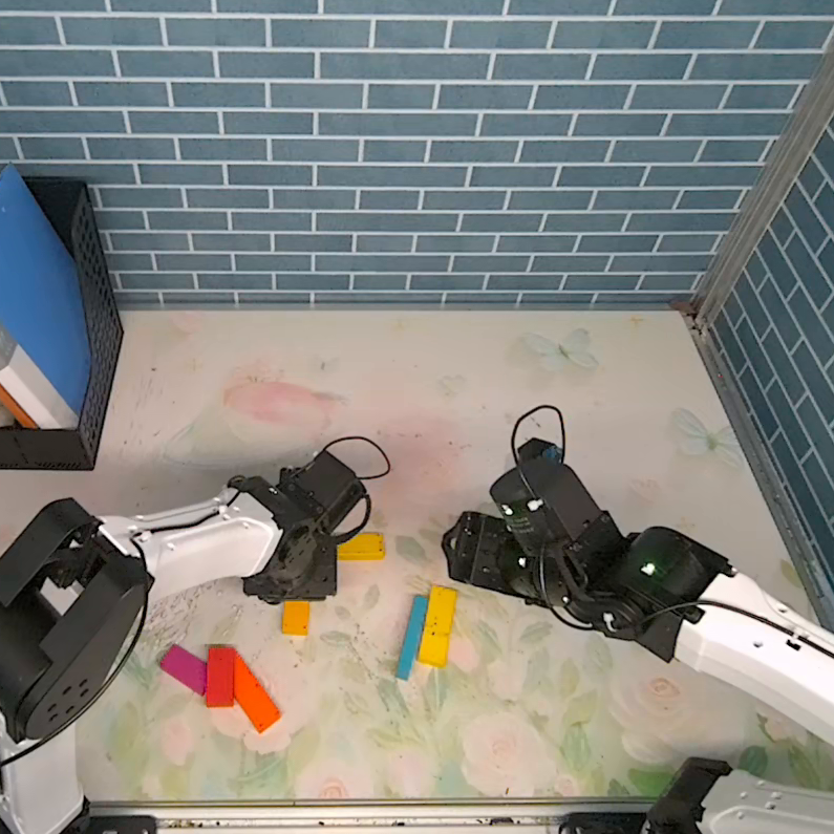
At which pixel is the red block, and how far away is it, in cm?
(221, 681), 84.3 cm
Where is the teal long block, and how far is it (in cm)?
(415, 623), 88.2 cm
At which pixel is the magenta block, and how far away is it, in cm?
(176, 663), 87.2 cm
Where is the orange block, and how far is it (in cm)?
(253, 699), 85.1 cm
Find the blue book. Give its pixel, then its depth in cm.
(15, 275), 97.9 cm
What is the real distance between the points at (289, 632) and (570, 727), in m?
0.325
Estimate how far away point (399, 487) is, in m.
1.037
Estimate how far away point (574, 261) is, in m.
1.214
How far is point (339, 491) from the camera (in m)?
0.772
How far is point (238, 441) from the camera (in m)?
1.083
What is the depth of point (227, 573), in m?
0.636
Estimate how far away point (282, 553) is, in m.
0.686
